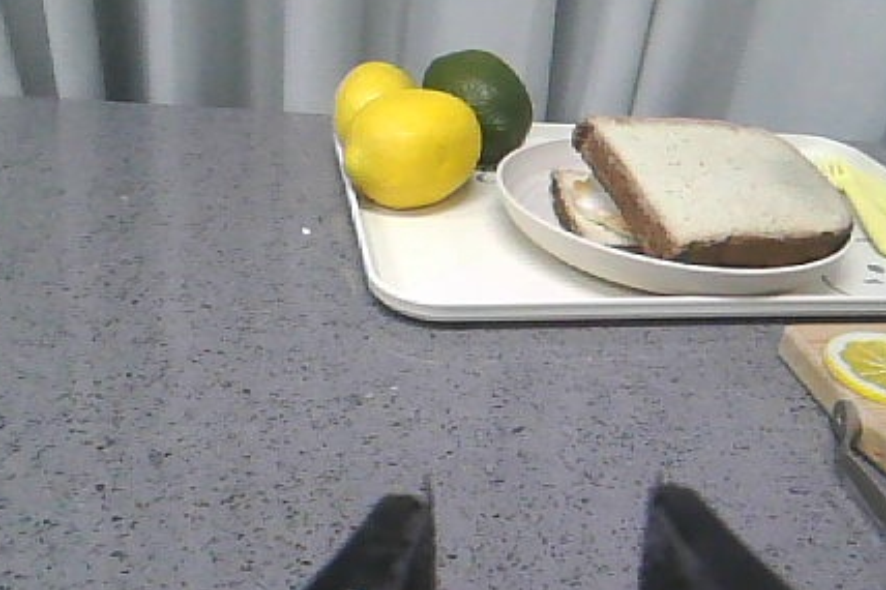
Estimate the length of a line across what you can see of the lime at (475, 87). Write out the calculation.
Actual size ≈ 6.8 cm
Endpoints: (452, 54), (517, 145)
Apparent size = sqrt((517 - 452)^2 + (145 - 54)^2) = 112 px
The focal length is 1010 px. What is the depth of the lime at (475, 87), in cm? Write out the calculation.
Depth = focal length * actual size / apparent size = 1010 * 6.8 / 112 = 61.3 cm
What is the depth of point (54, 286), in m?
0.445
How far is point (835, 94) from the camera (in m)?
0.817
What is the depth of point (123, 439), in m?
0.356
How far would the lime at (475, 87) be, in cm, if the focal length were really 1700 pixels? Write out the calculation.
Depth = focal length * actual size / apparent size = 1700 * 6.8 / 112 = 103.2 cm
